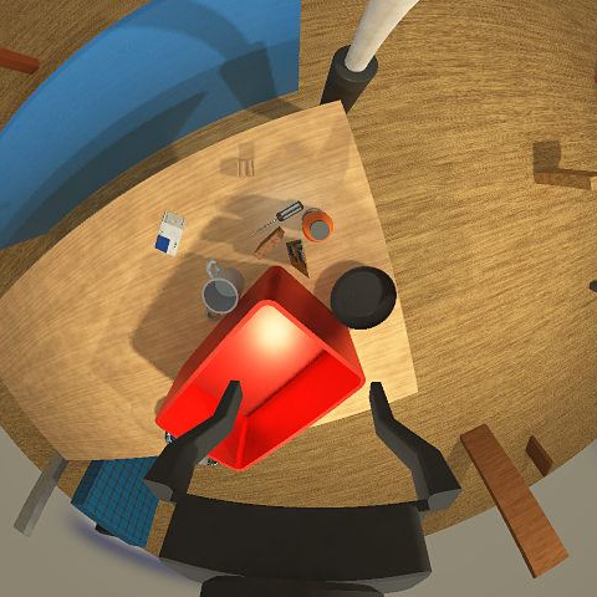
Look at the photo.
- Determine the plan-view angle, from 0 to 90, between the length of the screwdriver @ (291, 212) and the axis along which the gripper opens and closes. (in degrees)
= 29
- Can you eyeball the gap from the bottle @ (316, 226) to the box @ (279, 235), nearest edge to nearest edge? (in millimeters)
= 37
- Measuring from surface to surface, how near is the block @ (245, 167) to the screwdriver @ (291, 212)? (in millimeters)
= 86
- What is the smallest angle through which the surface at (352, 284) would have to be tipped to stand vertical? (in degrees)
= 89
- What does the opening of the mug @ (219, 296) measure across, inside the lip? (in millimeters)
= 64
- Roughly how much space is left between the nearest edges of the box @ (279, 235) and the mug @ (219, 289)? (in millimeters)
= 74
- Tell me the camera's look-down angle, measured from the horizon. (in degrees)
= 68
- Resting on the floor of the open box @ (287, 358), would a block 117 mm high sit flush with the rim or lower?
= Yes
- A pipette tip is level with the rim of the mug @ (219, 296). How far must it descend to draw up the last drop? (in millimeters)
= 75
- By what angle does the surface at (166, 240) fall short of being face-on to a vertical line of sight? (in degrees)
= 0
